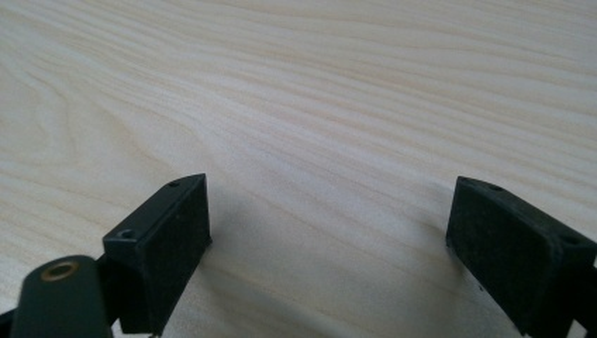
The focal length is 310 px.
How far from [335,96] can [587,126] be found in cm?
10.3

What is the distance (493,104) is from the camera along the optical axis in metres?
0.130

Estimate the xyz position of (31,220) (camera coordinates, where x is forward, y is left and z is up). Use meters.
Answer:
(0.104, 0.091, -0.018)

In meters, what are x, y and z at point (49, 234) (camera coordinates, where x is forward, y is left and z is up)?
(0.102, 0.083, -0.022)

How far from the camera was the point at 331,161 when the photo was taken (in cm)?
11.6

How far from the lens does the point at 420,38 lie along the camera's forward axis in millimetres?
150

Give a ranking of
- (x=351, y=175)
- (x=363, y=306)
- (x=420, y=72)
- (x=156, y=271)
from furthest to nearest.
(x=420, y=72) > (x=351, y=175) > (x=363, y=306) > (x=156, y=271)

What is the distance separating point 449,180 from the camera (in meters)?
0.112

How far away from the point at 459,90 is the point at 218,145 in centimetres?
10.6

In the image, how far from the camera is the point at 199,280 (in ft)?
0.311

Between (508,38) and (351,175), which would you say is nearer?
(351,175)

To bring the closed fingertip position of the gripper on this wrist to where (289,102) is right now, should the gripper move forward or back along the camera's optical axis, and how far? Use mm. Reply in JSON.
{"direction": "forward", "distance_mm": 18}

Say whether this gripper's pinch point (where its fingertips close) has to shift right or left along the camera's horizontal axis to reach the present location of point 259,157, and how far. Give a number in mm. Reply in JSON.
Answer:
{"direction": "left", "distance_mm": 23}

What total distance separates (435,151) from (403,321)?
0.208 feet

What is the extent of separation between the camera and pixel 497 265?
0.068 meters

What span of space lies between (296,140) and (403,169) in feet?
0.138

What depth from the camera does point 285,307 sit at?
9.1cm

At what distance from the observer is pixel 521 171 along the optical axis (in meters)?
0.114

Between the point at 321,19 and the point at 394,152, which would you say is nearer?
the point at 394,152

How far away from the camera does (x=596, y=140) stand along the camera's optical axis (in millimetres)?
121

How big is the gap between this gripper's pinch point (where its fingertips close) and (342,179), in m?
0.008

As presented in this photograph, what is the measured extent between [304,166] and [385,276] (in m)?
0.047

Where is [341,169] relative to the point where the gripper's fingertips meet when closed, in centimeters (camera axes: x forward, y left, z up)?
(0.2, -0.7, 0.6)

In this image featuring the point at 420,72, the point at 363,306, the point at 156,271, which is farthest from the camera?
the point at 420,72

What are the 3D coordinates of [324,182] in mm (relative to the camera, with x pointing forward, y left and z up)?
(112, -10, -5)
